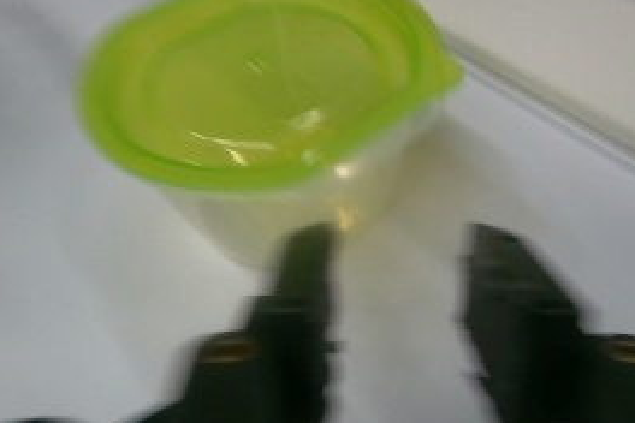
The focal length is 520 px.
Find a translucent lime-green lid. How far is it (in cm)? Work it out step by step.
Location: (244, 82)
Edge pixels: (109, 154), (413, 2)
Span in pixels = √((413 - 109)² + (154 - 2)²) = 340 px
Actual span ≈ 9.8 cm
Depth = focal length × actual span / span in pixels = 520 × 9.8 / 340 = 15.0 cm
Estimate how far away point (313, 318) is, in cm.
7.8
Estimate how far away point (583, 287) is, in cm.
16.7
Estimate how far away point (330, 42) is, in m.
0.164
